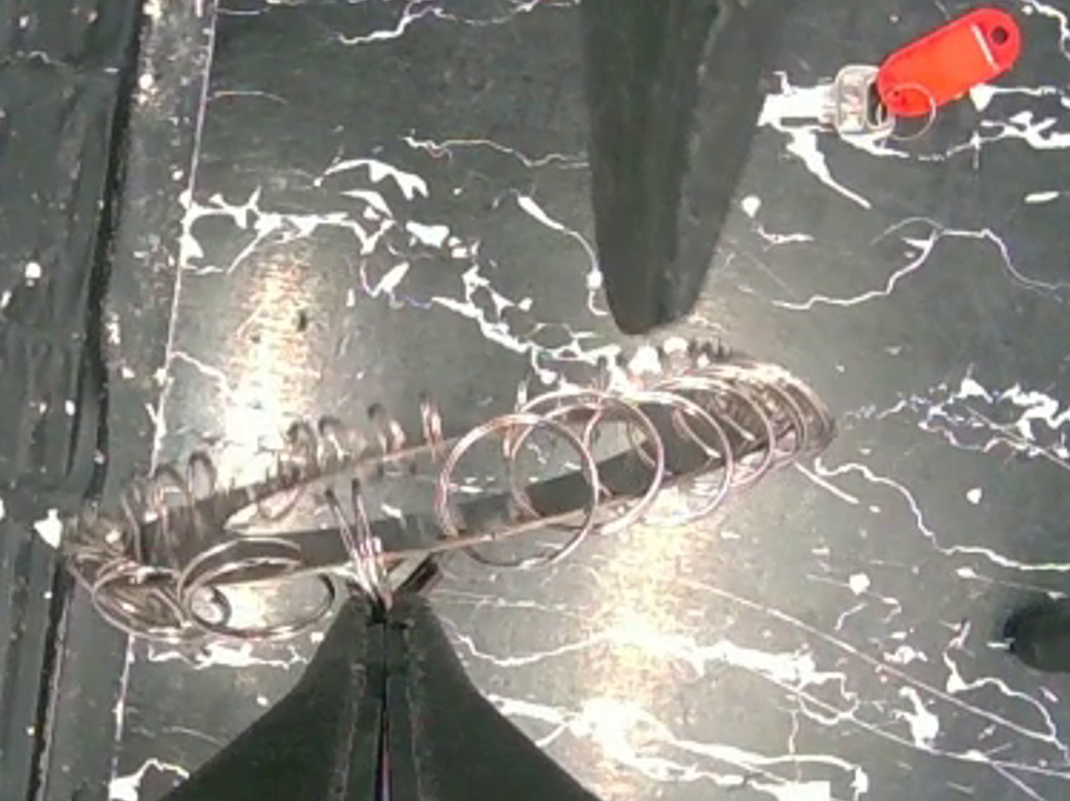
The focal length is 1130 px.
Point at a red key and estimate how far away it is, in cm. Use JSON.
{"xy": [974, 47], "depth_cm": 36.8}
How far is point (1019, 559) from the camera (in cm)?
38.6
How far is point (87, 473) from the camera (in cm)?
42.4
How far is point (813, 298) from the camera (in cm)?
38.5
